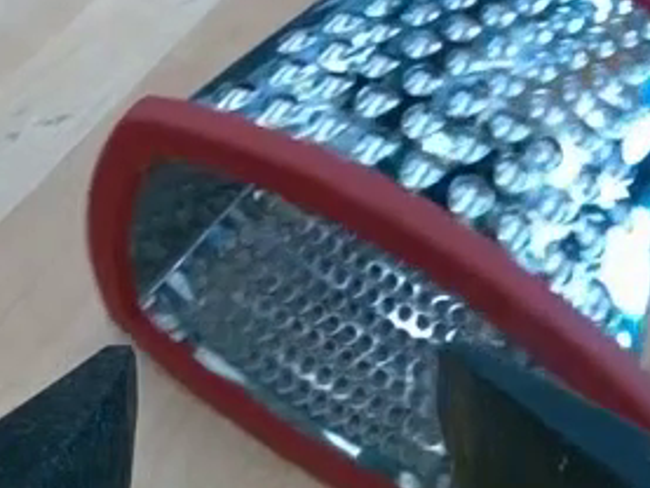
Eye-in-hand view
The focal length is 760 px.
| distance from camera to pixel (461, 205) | 17 centimetres |
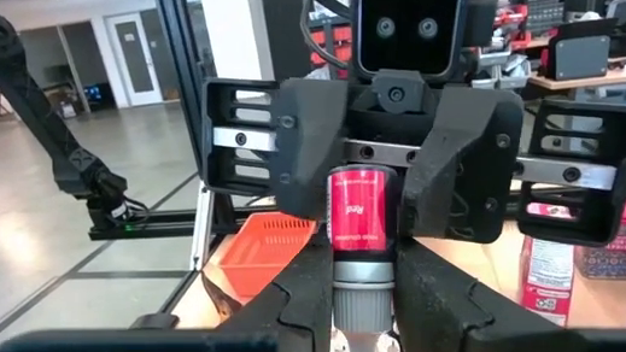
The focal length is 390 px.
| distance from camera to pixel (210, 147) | 19 centimetres |
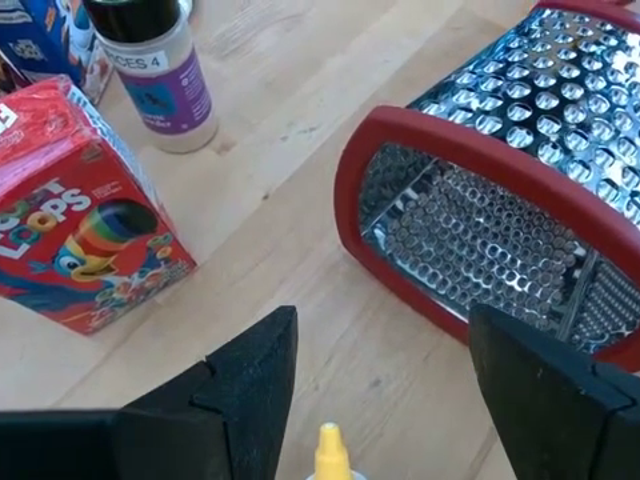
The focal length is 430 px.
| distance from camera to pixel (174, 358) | 24 centimetres |
